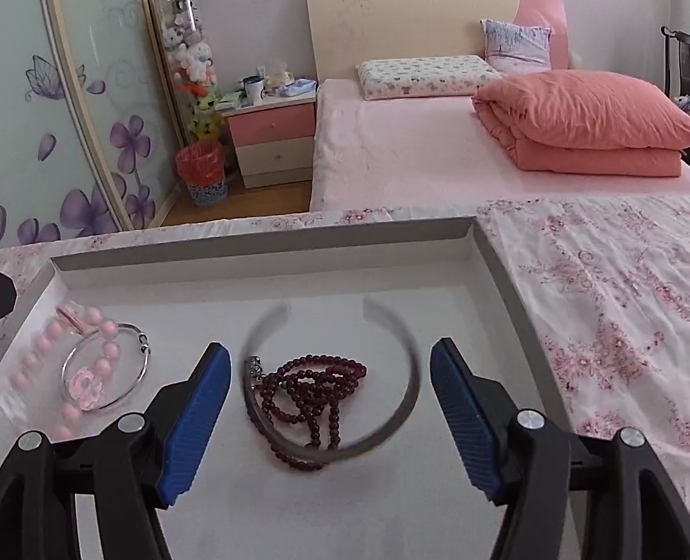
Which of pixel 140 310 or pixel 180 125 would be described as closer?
pixel 140 310

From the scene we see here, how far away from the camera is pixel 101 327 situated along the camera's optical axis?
215mm

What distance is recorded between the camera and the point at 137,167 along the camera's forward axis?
60.34 inches

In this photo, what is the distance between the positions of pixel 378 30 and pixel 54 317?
1929mm

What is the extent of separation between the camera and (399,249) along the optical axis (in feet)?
0.751

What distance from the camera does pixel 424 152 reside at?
1.052m

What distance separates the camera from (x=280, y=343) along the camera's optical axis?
20.1 centimetres

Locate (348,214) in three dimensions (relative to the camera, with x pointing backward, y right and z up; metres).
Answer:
(-0.292, 0.002, 0.051)

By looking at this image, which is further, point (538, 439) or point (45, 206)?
point (45, 206)

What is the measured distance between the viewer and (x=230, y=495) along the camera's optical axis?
0.453ft

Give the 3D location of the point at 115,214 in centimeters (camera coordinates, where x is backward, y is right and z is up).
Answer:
(-137.4, -98.4, 26.7)

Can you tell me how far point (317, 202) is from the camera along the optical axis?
0.932 m

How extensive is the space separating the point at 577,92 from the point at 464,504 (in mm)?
1101

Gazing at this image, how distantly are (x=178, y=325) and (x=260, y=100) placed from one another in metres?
1.704

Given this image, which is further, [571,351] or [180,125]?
[180,125]

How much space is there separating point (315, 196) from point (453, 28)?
1.411 metres

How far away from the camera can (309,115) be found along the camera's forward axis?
5.392 ft

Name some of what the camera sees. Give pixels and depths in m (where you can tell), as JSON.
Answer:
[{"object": "silver ring bangle", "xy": [138, 361]}, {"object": "bracelet", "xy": [88, 379]}, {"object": "floral cloth", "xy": [635, 311], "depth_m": 0.184}, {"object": "grey cuff bangle", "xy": [411, 379]}, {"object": "dark red bead string", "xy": [313, 391]}]
